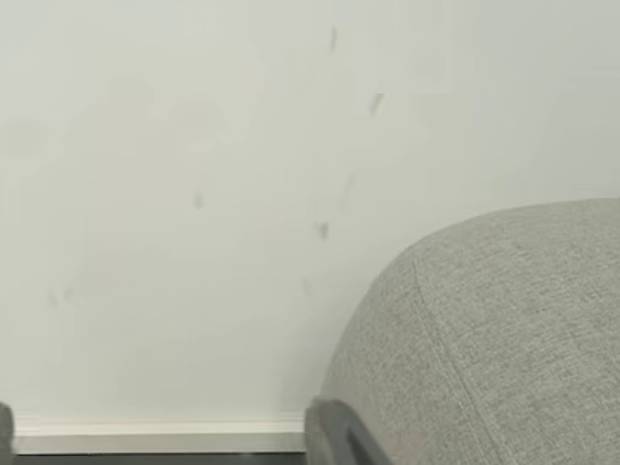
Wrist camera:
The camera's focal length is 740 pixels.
Q1. Are the camera and pixel (374, 70) separated by more than 20 centimetres?
A1. yes

Q2. Is pixel (130, 197) nearer to the point the photo was taken from than pixel (513, 213)?
A2. no

Q3. Checking: how far is pixel (270, 459) from my camera right now in cm?
A3. 63.5 centimetres

Q4. What depth does the camera see pixel (171, 132) at in cm?
A4. 51.8 centimetres

Q5. Looking at this photo, is pixel (453, 459) farther from the camera than pixel (580, 24)?
A5. no

